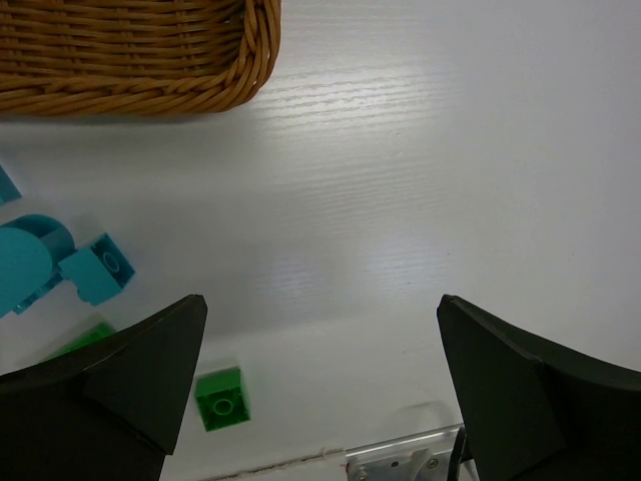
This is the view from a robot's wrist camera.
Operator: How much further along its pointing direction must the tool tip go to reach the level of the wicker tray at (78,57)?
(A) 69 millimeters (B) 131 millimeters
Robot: B
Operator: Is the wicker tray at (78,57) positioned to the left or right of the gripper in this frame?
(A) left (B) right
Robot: A
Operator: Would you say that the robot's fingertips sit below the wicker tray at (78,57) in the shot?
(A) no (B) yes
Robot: B
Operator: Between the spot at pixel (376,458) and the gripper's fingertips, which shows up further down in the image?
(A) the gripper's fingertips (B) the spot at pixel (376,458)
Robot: B
